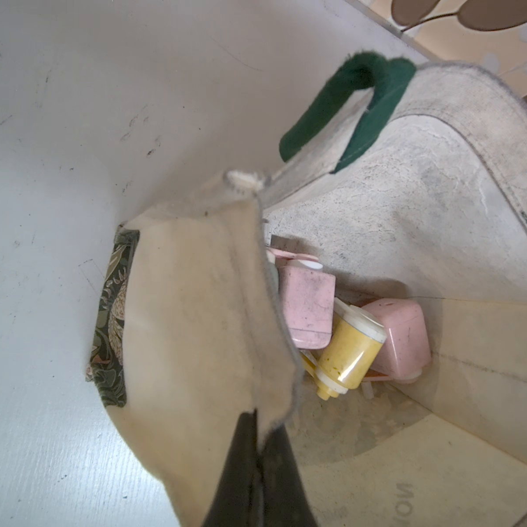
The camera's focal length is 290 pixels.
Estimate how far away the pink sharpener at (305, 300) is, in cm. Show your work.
True size ≈ 6.4 cm
Edges: (302, 349), (307, 268)
Size in the image = sqrt((307 - 302)^2 + (349 - 268)^2) = 81 px
Distance from the camera = focal length * true size / size in the image = 290 * 6.4 / 81 = 22.9 cm
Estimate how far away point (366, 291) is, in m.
0.348
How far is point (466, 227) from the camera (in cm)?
23.0
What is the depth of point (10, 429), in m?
0.230
